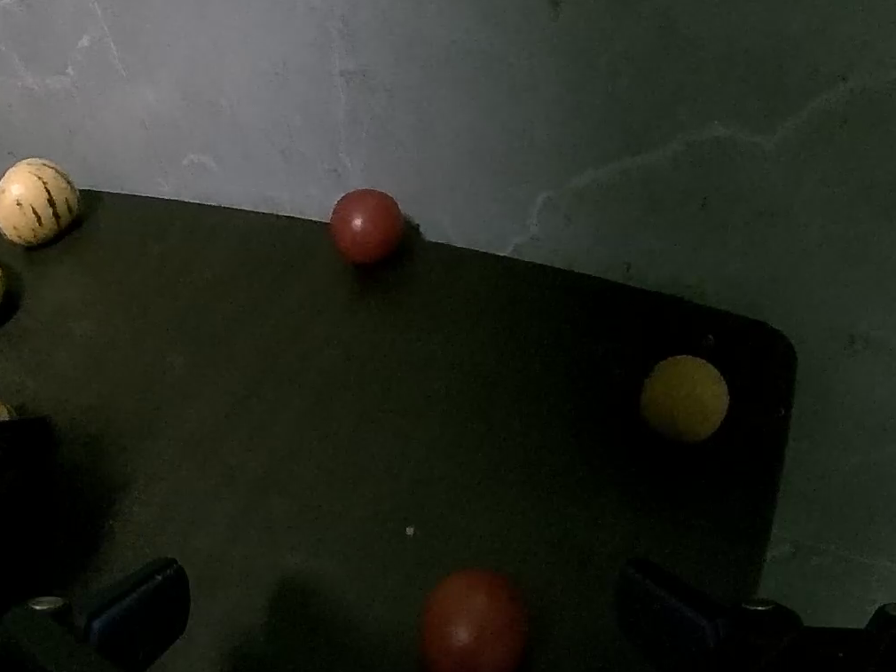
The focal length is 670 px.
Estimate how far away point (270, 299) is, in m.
0.284
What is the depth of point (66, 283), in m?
0.323
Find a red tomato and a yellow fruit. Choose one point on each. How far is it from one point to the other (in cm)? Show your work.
Red tomato: pixel (472, 630), depth: about 15.3 cm
Yellow fruit: pixel (685, 398), depth: about 18.8 cm
Offset in the image plane: about 8.9 cm
Depth offset = 18.8 - 15.3 = 3.5 cm
Distance = sqrt(offset in the image plane^2 + depth offset^2) = sqrt(8.9^2 + 3.5^2) = 9.6 cm
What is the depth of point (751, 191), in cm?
20.2
